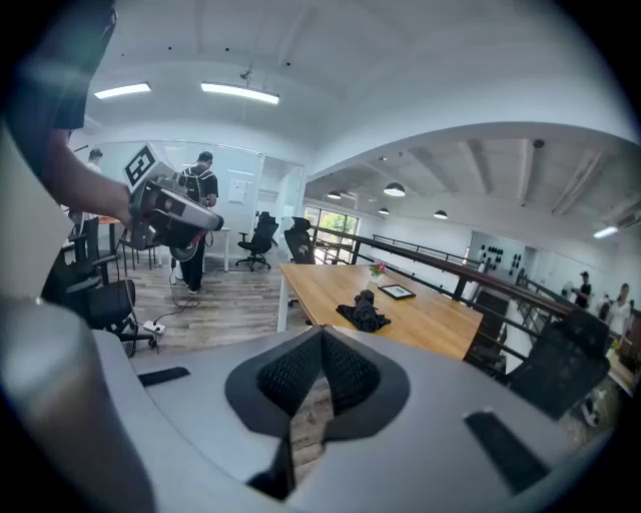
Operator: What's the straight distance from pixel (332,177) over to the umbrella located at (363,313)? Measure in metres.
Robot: That's roughly 6.232 metres.
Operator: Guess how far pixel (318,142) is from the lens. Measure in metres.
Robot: Roughly 3.175 metres from the viewpoint.
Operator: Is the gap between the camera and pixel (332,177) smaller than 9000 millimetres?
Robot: Yes.
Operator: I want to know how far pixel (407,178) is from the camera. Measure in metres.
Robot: Around 4.918 metres.
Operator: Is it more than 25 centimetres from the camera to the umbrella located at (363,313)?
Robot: Yes.
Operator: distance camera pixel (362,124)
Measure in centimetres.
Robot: It's about 186.8 centimetres away.
